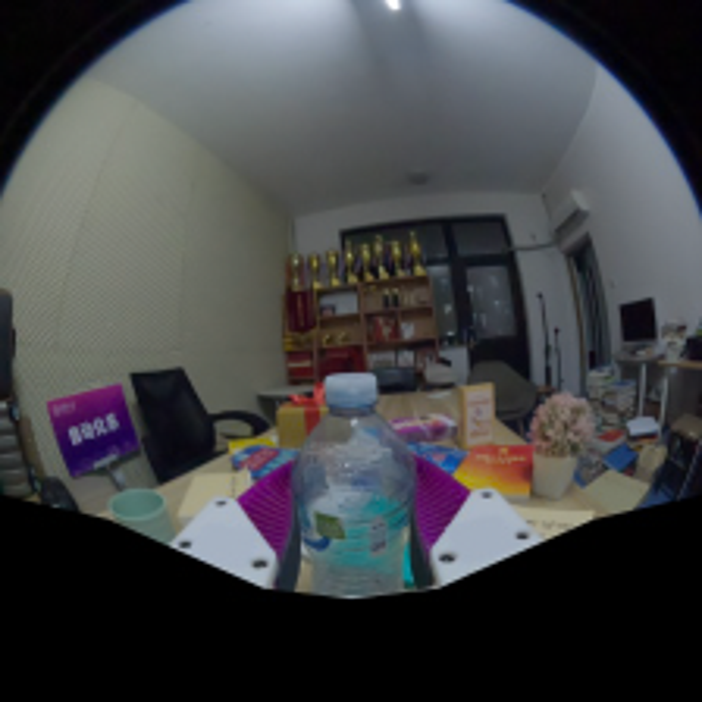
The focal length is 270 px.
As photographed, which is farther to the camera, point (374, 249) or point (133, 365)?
point (374, 249)

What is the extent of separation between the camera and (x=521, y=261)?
9.713ft

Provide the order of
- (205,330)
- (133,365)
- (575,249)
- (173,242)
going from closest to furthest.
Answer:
1. (133,365)
2. (173,242)
3. (205,330)
4. (575,249)

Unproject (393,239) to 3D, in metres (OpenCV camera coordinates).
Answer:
(0.525, -1.422, 3.329)

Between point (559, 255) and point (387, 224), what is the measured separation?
2.516 metres

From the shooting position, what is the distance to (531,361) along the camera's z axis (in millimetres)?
2925

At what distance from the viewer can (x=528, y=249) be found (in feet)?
9.615

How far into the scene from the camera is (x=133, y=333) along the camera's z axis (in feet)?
4.383

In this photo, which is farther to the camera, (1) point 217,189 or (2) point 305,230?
(2) point 305,230

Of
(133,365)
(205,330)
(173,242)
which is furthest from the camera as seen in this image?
(205,330)

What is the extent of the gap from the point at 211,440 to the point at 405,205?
11.367 feet

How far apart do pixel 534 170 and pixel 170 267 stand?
4.072 m

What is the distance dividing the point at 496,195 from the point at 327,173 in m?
2.348

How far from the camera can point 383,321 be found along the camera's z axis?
3.145 m

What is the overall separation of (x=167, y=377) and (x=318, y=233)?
9.316 ft

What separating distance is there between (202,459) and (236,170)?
9.088ft

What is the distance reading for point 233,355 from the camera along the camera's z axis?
2359 mm

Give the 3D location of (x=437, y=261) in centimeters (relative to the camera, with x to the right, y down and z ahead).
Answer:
(106.7, -111.1, 323.1)

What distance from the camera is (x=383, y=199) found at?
10.724 feet

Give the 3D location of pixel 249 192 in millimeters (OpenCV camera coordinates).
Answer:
(-1167, -1766, 2556)

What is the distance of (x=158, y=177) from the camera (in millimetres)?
1338

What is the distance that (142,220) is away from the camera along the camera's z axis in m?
1.306

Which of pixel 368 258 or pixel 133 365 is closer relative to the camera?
pixel 133 365
